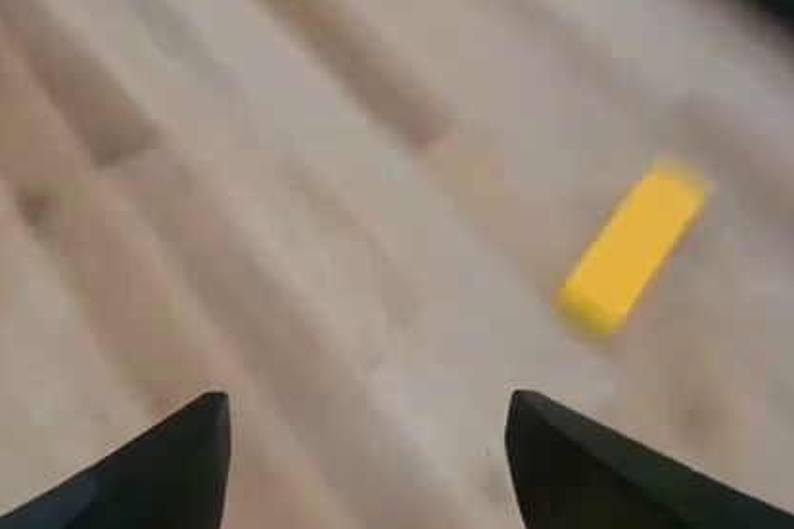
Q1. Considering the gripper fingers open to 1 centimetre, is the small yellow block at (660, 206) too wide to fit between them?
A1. yes

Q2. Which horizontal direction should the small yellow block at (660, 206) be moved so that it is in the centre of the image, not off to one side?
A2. left

